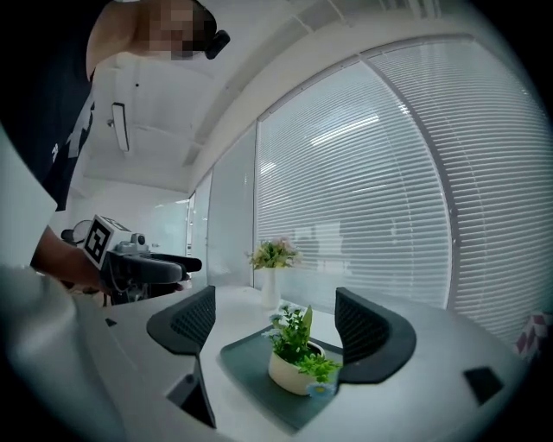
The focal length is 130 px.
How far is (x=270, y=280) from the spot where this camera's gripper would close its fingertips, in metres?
0.519

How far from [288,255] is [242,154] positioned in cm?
111.2

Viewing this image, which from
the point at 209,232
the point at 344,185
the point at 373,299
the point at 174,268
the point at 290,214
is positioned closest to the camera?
the point at 174,268

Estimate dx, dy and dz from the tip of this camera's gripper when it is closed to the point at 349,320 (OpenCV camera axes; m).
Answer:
(0.050, 0.005, -0.047)

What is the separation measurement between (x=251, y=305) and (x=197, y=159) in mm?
3507

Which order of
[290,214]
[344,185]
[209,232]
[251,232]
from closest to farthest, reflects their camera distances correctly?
[344,185], [290,214], [251,232], [209,232]

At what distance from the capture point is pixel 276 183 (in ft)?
2.730

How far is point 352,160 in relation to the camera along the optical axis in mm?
516

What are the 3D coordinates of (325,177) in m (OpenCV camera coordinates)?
(0.248, -0.214, 0.606)

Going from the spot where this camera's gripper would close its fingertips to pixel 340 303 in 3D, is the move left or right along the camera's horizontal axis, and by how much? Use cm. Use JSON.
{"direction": "right", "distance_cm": 5.0}

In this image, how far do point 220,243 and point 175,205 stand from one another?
8.302 feet

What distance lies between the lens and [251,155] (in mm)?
1081

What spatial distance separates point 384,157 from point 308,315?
0.627m

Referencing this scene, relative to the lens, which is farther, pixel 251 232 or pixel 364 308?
pixel 251 232

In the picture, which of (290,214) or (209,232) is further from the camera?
(209,232)

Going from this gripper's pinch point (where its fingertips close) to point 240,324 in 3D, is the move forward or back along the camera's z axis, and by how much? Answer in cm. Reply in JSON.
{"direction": "forward", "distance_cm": 29.1}

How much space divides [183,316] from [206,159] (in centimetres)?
269.3

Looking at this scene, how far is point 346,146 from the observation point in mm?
536

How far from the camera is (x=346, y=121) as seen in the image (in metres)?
0.536

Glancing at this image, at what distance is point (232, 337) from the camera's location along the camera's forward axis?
12.33 inches

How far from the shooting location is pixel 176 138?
2.091 m

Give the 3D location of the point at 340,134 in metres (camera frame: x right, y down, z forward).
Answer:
(0.337, -0.443, 0.558)

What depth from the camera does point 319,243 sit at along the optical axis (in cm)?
59.7

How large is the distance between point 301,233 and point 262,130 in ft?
3.191

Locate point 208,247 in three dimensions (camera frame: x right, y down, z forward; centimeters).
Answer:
(-85.2, 34.4, 156.5)

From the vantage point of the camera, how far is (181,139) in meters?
2.157

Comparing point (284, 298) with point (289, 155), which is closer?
point (284, 298)
